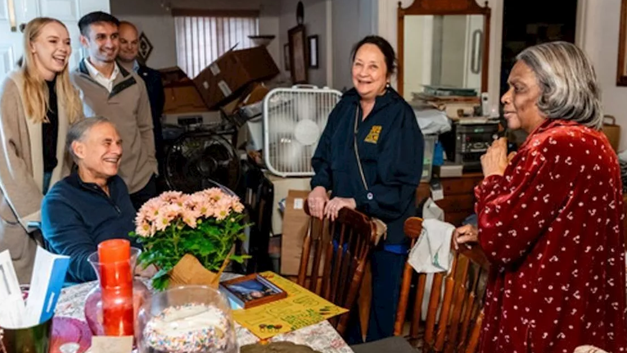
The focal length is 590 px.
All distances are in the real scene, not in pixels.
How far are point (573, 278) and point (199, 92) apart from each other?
4.62 m

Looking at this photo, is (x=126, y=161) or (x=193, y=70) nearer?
(x=126, y=161)

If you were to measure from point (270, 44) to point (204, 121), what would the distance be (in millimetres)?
2124

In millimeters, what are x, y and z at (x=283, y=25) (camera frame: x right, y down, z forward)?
(-347, -1751, 6859)

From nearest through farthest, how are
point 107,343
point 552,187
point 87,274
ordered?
point 107,343 < point 552,187 < point 87,274

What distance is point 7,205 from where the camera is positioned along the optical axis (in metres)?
2.18

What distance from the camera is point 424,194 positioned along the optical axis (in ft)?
11.7

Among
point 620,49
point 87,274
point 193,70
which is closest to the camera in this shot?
point 87,274

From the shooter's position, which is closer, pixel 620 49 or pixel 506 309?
pixel 506 309

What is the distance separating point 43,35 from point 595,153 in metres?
1.89

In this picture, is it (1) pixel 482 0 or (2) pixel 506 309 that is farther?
(1) pixel 482 0

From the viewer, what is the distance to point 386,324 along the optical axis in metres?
2.23

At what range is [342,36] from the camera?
4.91 meters

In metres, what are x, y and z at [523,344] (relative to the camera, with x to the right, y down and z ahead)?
(0.52, 0.42, 1.47)

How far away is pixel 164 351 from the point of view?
101 cm

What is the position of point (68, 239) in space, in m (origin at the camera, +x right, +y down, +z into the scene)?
(-0.76, 0.20, 1.82)

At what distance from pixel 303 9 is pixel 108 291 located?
516 centimetres

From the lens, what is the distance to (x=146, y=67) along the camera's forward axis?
3589 mm

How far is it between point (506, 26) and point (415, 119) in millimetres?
3598

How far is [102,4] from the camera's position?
9.53ft

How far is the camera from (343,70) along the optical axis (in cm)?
495

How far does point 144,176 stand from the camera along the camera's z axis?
280 cm

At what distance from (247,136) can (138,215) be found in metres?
2.48
